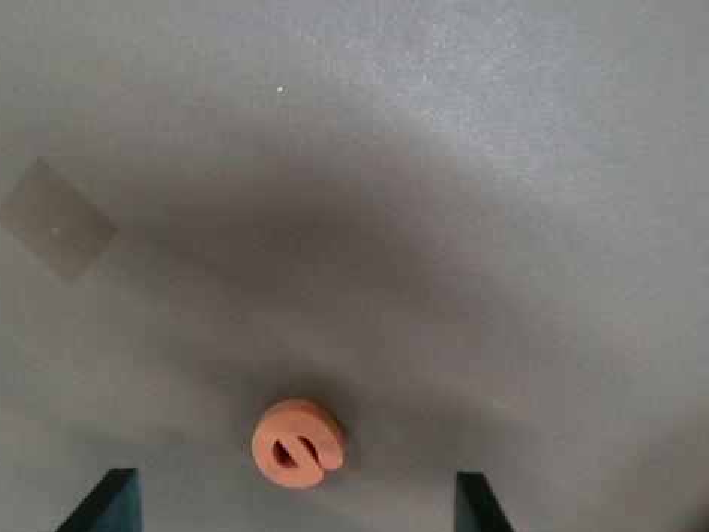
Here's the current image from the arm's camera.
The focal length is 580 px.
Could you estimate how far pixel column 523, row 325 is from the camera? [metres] Close to 0.168 metres.
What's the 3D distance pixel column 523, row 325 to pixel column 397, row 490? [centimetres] Close to 6.5 centimetres.
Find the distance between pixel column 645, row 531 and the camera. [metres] I'd say 0.179 metres.
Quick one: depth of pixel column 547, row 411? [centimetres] I'd say 17.3 centimetres.
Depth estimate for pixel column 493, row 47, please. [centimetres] Estimated at 15.3 centimetres.
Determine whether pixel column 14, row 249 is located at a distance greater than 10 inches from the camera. no
